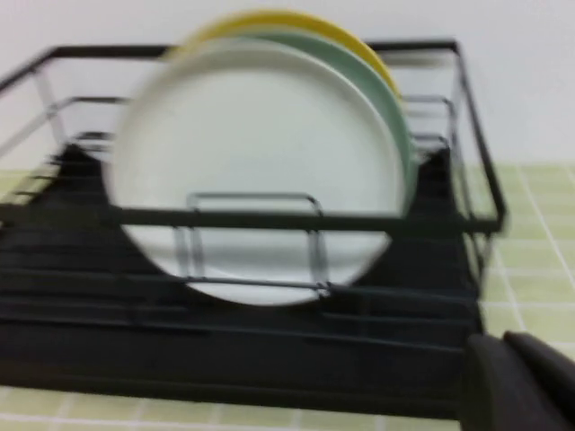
Next, the distance between the rack located at column 225, row 341 and the white plate located at column 256, row 162. Answer in centimetres.
Answer: 12.7 cm.
If I'm looking through this camera, how far away is the spot at pixel column 252, row 97, in centimetres?
Answer: 35.5 cm.
Could you estimate how far the rack located at column 225, row 341 is from the camera, in centimetres?
Answer: 38.2 cm.
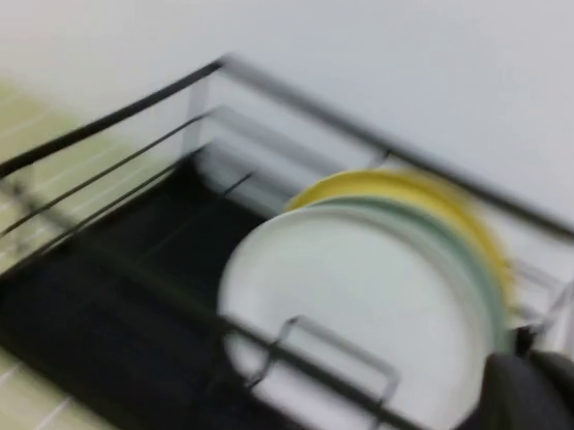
Next, the distance between the white plate located at column 353, row 300 and the spot at pixel column 279, row 61. Answer in centimetres.
Answer: 24.7 cm.
If I'm looking through this camera, how far away is the white plate located at column 353, row 300, in centimetres?
Answer: 41.5 cm.
Could you estimate how far the spot at pixel column 233, row 394 is from the camera, in centimetres?
Answer: 46.1 cm.
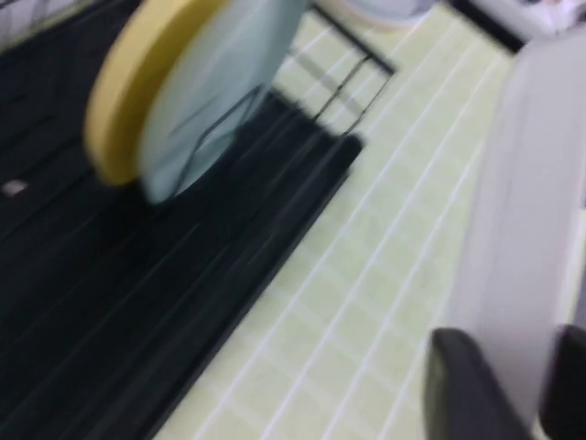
Next, the distance between the yellow plate located at column 111, row 110 and the black rack located at column 138, row 303. Answer in centimetres.
Answer: 14.1 cm.
If I'm looking through this camera, how far away is the spot at pixel column 380, row 308, in centimetres?
Answer: 49.4 cm.
Could you estimate how far the black rack located at column 138, row 303 is from the camera, in centimetres?
Answer: 38.9 cm.
